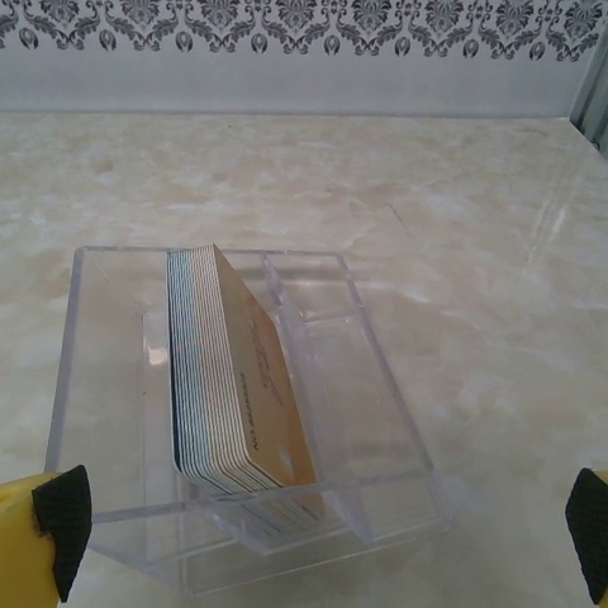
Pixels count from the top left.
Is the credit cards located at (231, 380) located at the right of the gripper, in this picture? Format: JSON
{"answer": false}

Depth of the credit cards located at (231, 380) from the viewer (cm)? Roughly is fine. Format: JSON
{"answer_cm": 13}

